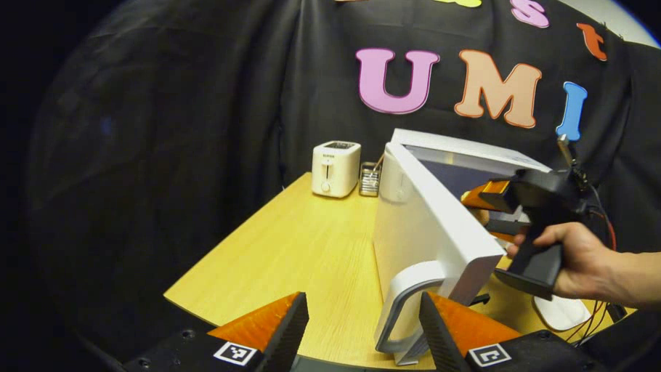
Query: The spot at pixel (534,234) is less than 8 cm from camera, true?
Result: No.
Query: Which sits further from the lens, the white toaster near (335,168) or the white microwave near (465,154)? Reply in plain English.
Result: Farther: the white toaster
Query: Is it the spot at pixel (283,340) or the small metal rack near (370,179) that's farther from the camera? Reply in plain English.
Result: Looks like the small metal rack near (370,179).
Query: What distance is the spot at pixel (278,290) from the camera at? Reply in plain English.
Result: The camera is 33.3 cm from the spot at pixel (278,290).
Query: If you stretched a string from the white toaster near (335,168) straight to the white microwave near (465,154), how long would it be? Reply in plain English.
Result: Estimated: 37.1 cm.
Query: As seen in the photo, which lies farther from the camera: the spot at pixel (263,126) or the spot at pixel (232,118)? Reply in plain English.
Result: That would be the spot at pixel (263,126).
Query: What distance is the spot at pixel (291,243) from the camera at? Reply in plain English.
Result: Estimated at 46.7 cm.
